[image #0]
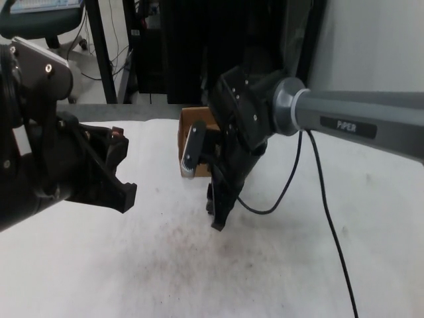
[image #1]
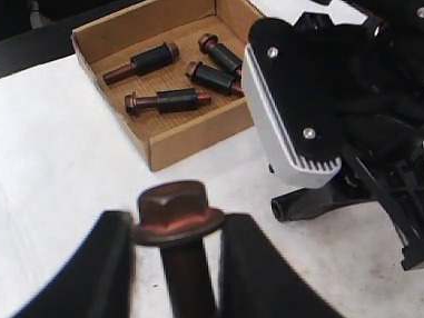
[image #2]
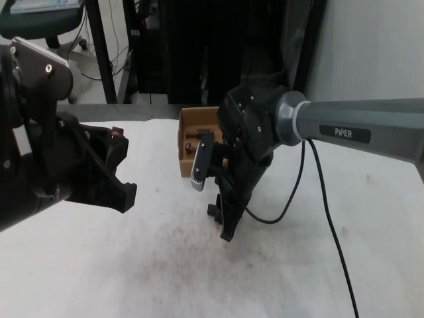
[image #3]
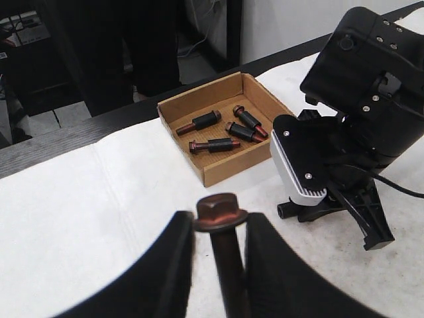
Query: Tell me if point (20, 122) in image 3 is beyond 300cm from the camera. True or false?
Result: False
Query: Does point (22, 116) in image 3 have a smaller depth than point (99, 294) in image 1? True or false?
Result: False
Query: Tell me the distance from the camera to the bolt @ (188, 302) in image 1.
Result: About 11.9cm
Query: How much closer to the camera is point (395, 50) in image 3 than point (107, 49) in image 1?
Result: 28.9cm
